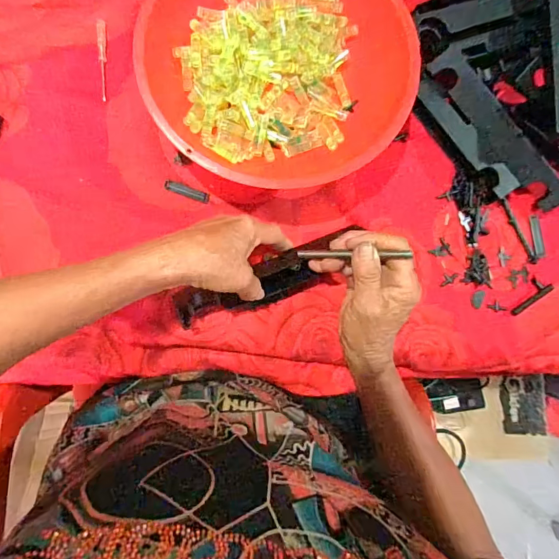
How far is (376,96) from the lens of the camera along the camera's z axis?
39.6cm

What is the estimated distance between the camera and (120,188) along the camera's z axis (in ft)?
1.256

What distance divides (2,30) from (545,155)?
22.70 inches

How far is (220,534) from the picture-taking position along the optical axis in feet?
0.707

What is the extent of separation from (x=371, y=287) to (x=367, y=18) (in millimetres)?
264

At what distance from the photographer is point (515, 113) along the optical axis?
16.94 inches

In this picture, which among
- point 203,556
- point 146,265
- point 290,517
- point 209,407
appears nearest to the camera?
point 203,556

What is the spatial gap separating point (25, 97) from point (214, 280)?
0.284 meters

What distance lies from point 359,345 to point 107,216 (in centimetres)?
26.0

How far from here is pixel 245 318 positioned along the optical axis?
401 millimetres

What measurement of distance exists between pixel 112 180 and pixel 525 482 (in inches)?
41.15

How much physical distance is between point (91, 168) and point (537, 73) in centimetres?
45.5

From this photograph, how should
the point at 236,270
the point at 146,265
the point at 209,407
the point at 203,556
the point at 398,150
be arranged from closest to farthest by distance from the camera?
the point at 203,556 < the point at 146,265 < the point at 236,270 < the point at 209,407 < the point at 398,150

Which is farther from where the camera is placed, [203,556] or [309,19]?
[309,19]

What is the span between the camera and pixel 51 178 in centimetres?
37.2

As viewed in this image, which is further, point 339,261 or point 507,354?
point 507,354

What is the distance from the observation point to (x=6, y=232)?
0.363 m

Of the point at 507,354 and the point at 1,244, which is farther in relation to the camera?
the point at 507,354

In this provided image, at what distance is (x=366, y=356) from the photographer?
365 millimetres

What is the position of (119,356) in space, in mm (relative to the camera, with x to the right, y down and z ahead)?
(-154, 73, 390)

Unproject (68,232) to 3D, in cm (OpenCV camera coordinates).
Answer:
(-20.1, -4.5, 37.2)

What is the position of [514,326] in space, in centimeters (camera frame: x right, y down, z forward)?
(23.9, 4.5, 45.5)

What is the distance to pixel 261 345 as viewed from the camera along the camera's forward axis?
407 mm
